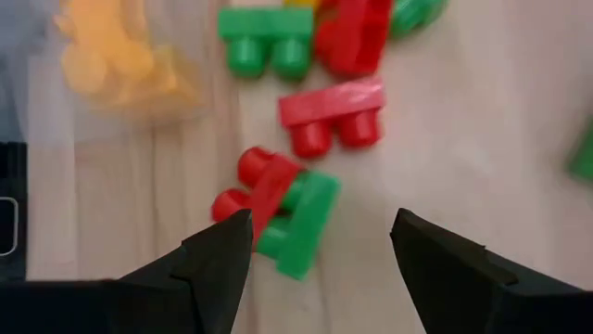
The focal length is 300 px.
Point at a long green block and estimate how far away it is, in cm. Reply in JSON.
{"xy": [289, 242], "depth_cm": 17.3}
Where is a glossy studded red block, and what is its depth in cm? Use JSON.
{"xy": [340, 107], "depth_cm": 17.8}
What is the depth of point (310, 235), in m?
0.172
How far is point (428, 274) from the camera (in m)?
0.082
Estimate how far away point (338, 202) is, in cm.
20.1
